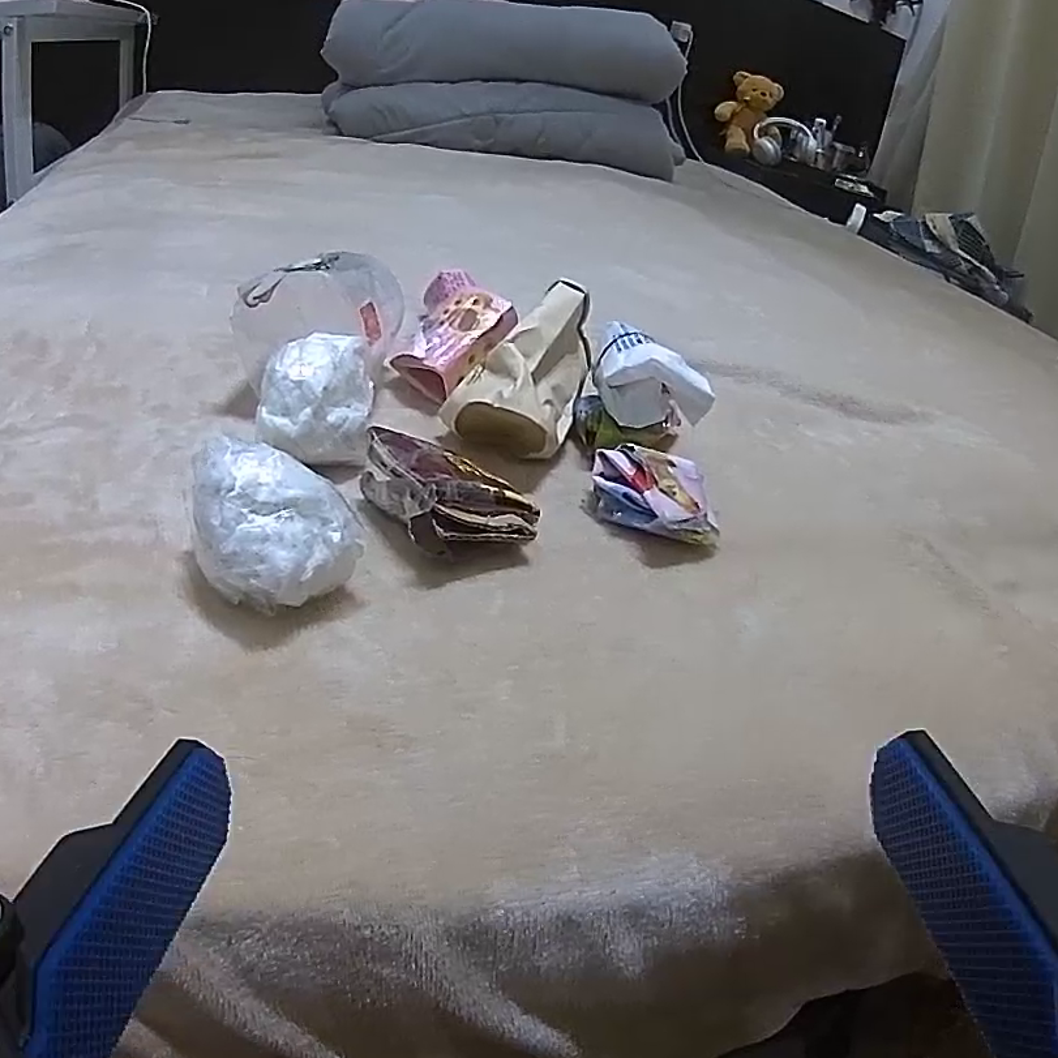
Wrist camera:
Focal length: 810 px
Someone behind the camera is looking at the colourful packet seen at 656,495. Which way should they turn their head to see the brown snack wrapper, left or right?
left
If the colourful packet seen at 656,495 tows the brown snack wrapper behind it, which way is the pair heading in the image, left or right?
right
